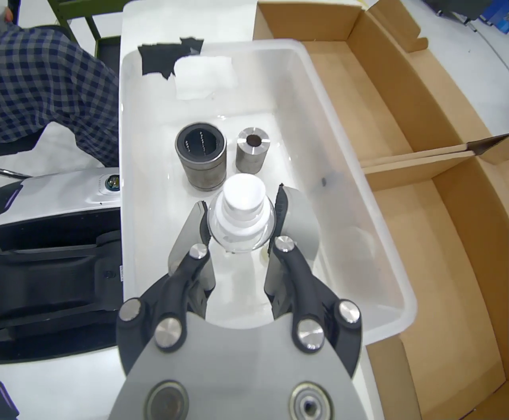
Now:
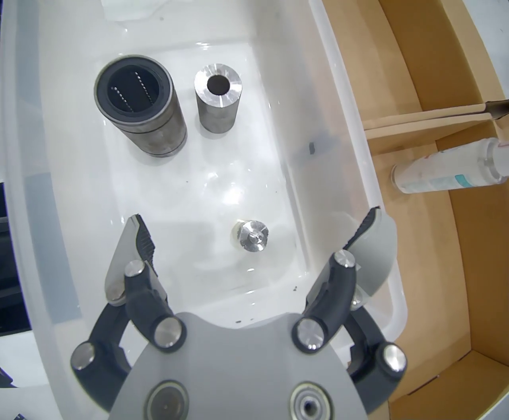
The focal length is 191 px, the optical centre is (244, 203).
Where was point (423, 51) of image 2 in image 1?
[408, 110]
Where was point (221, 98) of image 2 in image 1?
[254, 149]
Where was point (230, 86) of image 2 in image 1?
[261, 141]
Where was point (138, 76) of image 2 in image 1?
[201, 135]
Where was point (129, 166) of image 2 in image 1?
[182, 197]
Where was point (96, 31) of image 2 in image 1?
[169, 105]
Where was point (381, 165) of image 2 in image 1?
[388, 199]
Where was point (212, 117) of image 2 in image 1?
[247, 162]
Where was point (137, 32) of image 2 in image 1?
[196, 107]
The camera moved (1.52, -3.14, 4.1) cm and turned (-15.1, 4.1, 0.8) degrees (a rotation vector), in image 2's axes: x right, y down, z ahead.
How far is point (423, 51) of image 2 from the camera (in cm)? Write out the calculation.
In image 1: (408, 110)
Lens distortion: too large to triangulate
Depth ≈ 21.0 cm
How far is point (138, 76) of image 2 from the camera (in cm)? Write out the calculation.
In image 1: (201, 135)
Lens distortion: too large to triangulate
Depth ≈ 13.2 cm
